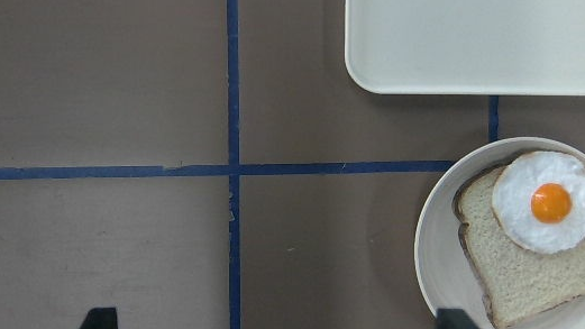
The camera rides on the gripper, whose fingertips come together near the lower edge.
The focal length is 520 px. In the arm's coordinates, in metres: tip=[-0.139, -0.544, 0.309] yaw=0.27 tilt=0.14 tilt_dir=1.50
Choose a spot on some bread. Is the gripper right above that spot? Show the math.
Bread: at (524, 283)
Where the gripper would land: (233, 205)
Error right in the picture ≈ 0.260 m
Error up in the picture ≈ -0.073 m
Picture right, in the arm's axes = (cos(yaw), sin(yaw)) = (cos(0.27), sin(0.27)) = (0.964, 0.267)
Picture up, in the arm's axes = (-sin(yaw), cos(yaw)) = (-0.267, 0.964)
Move = error right · picture right + error up · picture up = 0.260 · (0.964, 0.267) + (-0.073) · (-0.267, 0.964) = (0.270, -0.001) m
New position = tip + move = (-0.139, -0.544) + (0.270, -0.001) = (0.131, -0.545) m
Distance to move = √(0.270² + (-0.001)²) = 0.270 m
Lined up (within 0.02 m)? 0.270 ≥ 0.02, so no
